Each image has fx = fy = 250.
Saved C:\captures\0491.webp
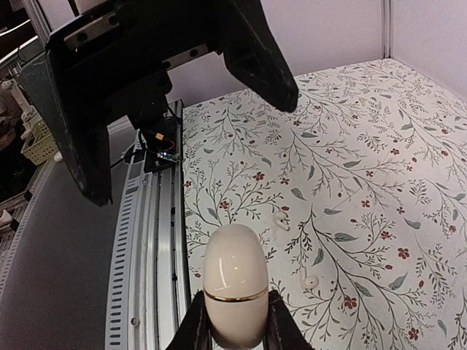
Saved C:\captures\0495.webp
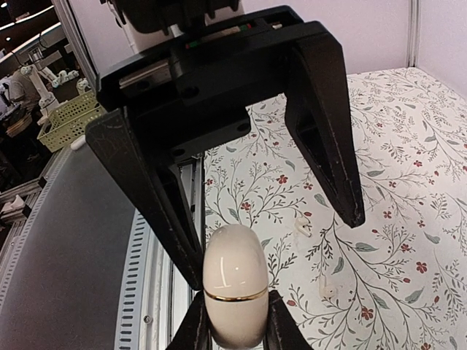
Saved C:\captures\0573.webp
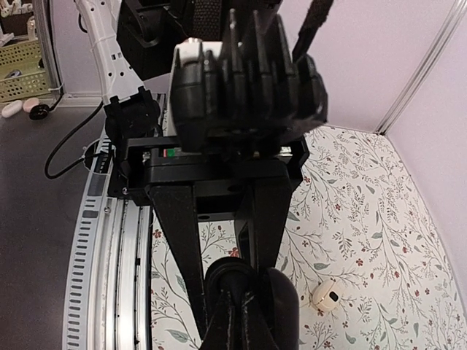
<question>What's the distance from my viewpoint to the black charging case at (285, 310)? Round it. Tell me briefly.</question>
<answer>Approximately 9cm.</answer>
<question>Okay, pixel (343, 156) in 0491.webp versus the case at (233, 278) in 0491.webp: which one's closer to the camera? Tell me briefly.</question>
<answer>It's the case at (233, 278) in 0491.webp.</answer>
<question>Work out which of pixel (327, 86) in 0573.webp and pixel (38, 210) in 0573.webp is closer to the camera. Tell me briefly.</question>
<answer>Pixel (38, 210) in 0573.webp, I think.</answer>
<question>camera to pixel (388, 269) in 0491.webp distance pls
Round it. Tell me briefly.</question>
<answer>25cm from the camera.</answer>
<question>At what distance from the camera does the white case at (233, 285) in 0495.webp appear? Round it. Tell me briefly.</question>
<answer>7cm or so.</answer>
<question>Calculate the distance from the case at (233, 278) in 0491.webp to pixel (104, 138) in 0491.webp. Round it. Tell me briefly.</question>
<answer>Looks like 10cm.</answer>
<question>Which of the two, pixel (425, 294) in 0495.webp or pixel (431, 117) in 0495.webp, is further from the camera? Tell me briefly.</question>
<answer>That's pixel (431, 117) in 0495.webp.</answer>
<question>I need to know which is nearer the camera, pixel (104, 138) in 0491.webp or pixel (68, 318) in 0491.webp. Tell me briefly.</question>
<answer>That would be pixel (104, 138) in 0491.webp.</answer>
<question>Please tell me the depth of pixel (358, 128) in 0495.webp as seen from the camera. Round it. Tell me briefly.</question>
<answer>Its depth is about 46cm.</answer>
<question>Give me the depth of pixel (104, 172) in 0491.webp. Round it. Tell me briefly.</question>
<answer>About 10cm.</answer>
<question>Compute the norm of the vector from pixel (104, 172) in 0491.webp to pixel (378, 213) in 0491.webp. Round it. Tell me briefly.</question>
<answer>approx 34cm</answer>
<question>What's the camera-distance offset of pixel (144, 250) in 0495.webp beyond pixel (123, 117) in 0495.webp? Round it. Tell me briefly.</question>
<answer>by 28cm</answer>
